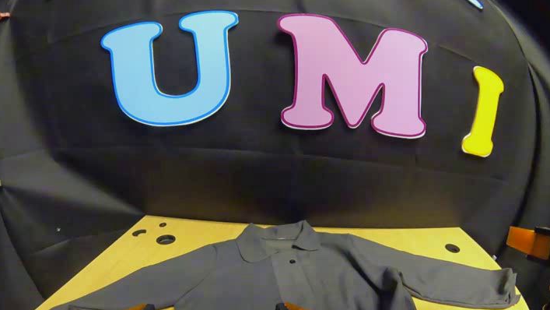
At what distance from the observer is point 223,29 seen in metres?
0.478

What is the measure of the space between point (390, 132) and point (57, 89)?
0.896 meters

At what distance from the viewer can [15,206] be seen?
16.83 inches

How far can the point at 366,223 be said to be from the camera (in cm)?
66.1

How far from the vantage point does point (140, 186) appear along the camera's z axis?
2.091 ft

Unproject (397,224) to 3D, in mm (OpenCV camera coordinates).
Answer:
(383, 212, 664)

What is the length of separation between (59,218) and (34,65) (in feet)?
1.954

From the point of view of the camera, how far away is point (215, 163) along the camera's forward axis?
1.979ft

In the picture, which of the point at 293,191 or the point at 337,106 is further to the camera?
the point at 293,191

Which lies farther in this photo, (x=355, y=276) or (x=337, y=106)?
(x=337, y=106)

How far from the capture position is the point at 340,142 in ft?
1.874

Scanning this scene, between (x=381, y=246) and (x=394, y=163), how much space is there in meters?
0.240

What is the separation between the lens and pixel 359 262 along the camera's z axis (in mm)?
497

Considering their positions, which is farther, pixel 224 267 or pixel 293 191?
pixel 293 191

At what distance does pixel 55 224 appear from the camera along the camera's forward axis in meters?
0.535

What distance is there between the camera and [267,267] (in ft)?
1.589

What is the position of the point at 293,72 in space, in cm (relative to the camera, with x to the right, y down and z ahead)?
(4.8, -20.3, 51.5)

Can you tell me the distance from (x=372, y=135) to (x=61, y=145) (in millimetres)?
867

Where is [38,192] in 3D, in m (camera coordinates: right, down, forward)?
(-0.720, 0.097, 0.503)

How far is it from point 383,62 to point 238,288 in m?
0.614

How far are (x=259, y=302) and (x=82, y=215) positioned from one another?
65.6 centimetres
